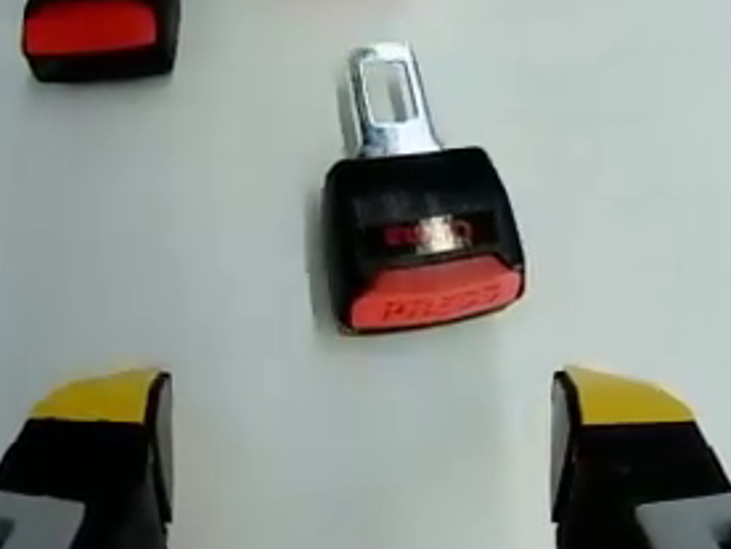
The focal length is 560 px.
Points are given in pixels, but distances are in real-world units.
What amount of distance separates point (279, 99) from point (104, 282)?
8.1 cm

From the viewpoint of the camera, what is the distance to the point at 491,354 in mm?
164

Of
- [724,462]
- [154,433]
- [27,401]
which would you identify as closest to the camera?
[154,433]

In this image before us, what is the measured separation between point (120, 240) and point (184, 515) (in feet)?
0.27

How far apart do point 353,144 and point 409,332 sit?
62 millimetres

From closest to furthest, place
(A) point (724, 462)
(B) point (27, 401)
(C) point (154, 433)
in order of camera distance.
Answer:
(C) point (154, 433), (B) point (27, 401), (A) point (724, 462)

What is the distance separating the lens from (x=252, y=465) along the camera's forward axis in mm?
148

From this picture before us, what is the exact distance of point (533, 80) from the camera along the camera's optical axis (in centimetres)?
19.0

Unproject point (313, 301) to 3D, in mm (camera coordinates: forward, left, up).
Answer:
(162, 15, -8)

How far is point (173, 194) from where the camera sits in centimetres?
16.3

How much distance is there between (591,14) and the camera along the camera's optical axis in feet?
0.67

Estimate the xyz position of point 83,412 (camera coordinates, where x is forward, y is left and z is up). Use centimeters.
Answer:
(8.9, 4.8, -2.7)

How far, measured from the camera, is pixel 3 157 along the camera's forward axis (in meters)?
0.16

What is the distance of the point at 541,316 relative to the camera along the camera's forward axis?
0.556 ft

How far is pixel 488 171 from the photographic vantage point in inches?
6.02

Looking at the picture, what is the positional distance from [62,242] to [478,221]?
0.12m

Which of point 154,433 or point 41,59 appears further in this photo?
point 41,59

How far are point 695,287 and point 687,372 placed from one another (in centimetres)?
3.1

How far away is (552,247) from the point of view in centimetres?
17.5

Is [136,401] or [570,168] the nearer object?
[136,401]

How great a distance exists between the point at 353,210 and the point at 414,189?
0.02 m

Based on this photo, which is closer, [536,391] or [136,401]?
[136,401]

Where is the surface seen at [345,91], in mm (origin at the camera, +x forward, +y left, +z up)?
(179, 6, 60)
